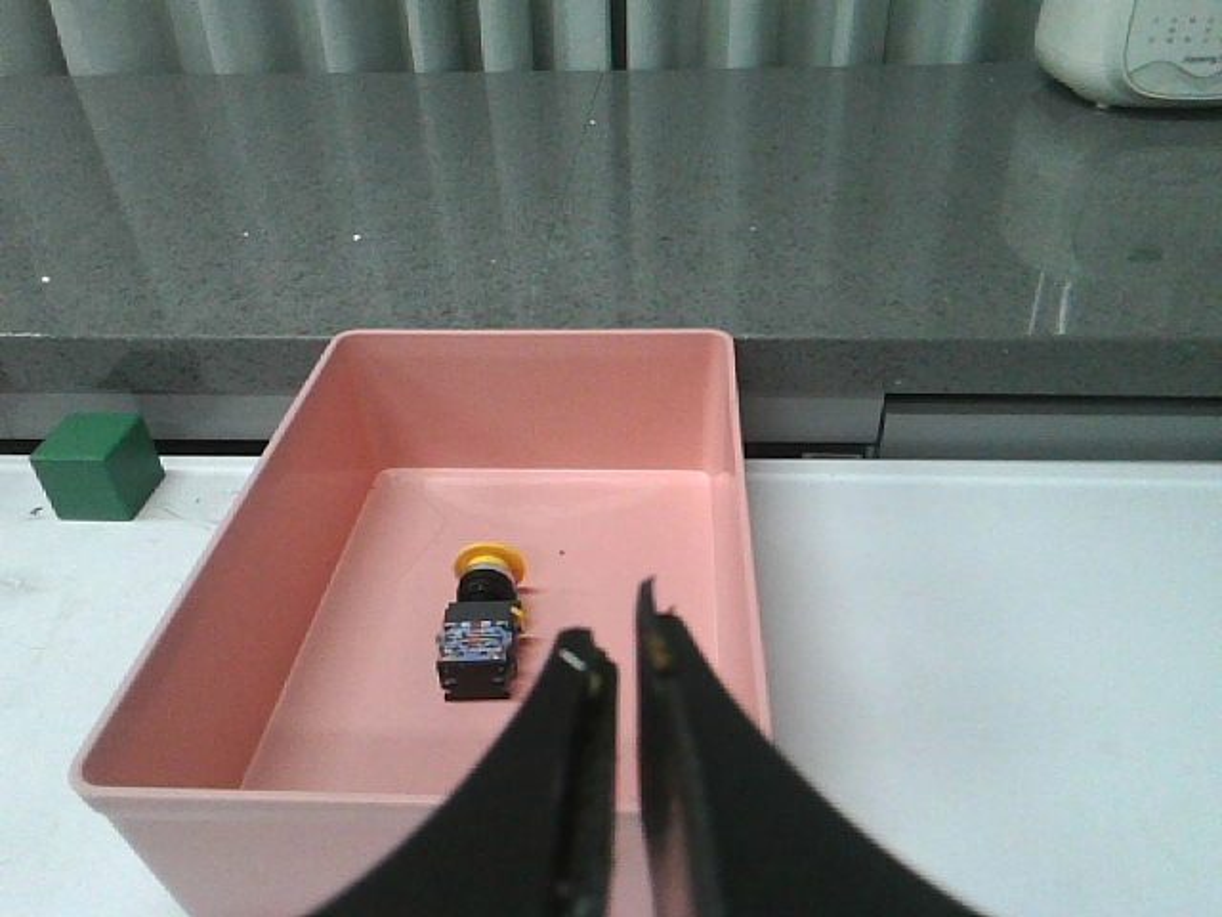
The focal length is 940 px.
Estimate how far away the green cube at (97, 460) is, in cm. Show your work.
Real size ≈ 6.6 cm
Opposite edges: (97, 413), (97, 518)
Apparent size = 518 - 413 = 105 px
Distance from the camera = focal length × real size / apparent size = 940 × 6.6 / 105 = 59.1 cm
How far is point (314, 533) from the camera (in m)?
0.518
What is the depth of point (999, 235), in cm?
68.2
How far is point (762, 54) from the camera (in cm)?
109.8
